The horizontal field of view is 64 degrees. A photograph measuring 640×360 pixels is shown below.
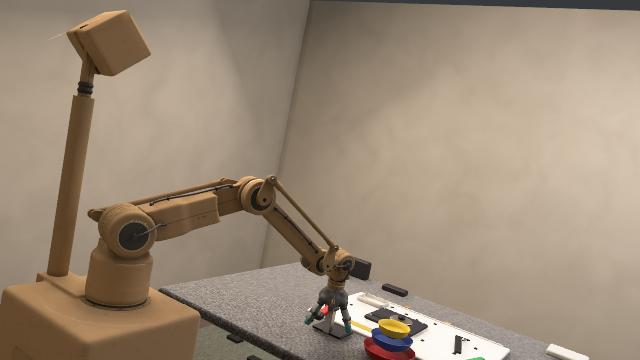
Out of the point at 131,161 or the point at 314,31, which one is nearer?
the point at 131,161

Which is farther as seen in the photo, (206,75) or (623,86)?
(206,75)

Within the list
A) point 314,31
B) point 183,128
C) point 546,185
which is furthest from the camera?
point 314,31

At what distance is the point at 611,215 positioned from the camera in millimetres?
3354

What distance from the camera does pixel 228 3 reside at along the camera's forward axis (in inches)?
154.53

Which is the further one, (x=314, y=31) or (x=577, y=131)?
(x=314, y=31)

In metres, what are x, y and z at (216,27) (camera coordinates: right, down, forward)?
(-0.776, -1.144, 3.879)

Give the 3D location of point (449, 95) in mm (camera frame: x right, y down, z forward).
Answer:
(994, -649, 3971)

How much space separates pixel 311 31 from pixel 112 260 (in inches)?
149.82

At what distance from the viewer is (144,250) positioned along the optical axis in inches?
50.36

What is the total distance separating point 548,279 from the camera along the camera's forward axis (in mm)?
3551

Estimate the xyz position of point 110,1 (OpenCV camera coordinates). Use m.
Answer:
(-1.276, -1.087, 3.150)

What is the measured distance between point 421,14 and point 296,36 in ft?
3.81

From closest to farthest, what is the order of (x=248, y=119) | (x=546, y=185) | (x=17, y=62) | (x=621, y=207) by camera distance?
(x=17, y=62), (x=621, y=207), (x=546, y=185), (x=248, y=119)

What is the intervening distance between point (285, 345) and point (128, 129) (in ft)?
7.30

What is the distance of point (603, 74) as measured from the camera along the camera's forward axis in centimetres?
340.2

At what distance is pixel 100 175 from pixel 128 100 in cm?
52.2

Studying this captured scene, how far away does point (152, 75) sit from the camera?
11.512ft

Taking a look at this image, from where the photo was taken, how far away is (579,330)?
3.44 m

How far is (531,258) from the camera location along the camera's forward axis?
3.62 m

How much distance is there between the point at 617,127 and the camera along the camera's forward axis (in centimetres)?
334.9

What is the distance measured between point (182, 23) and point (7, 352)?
2835mm

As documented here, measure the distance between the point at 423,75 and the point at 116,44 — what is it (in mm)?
3150
